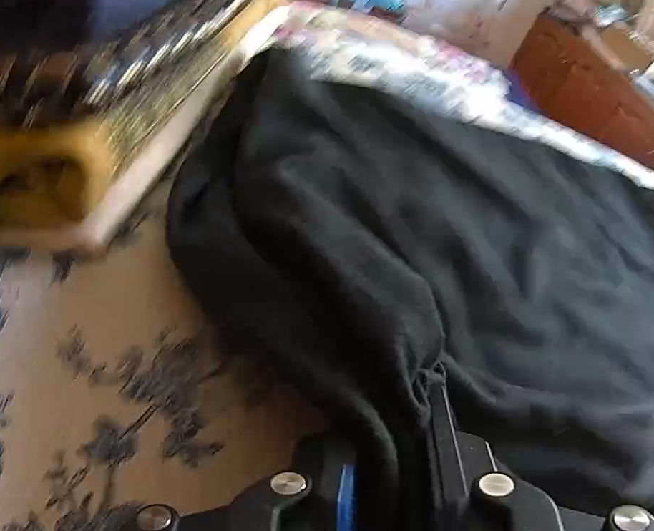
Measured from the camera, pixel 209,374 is 13.3 centimetres away.
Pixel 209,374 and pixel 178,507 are 4.3 centimetres apart.
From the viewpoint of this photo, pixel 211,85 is 19.9 centimetres away.
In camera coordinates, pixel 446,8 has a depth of 171.5 centimetres.
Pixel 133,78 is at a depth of 12.0 centimetres.
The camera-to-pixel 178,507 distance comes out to 10.5 centimetres.
